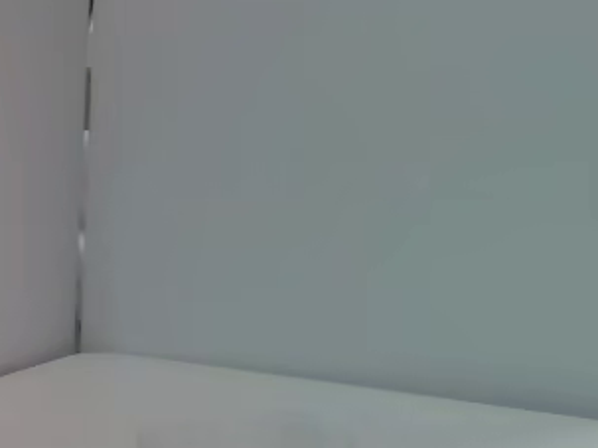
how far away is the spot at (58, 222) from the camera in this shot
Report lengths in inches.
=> About 33.1 in.
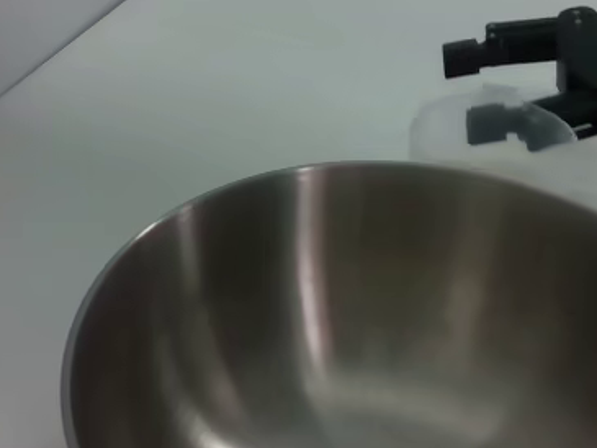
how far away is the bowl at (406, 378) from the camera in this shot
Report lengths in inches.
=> About 16.4 in.
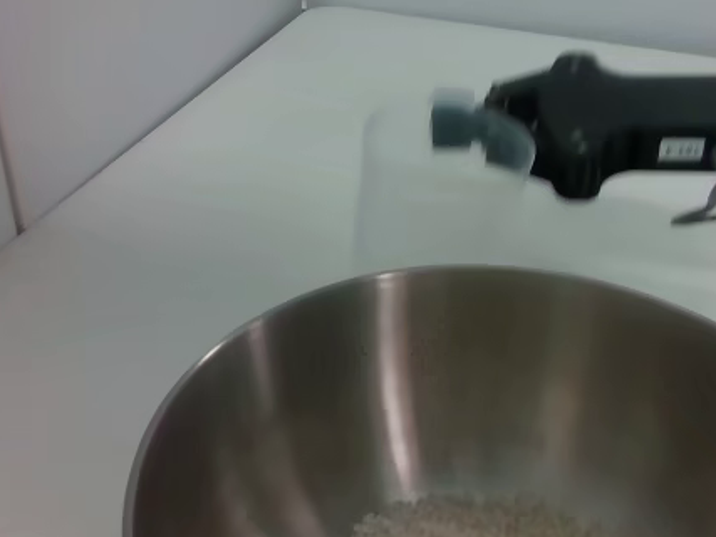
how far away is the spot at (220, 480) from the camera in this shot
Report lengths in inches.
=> About 13.4 in.
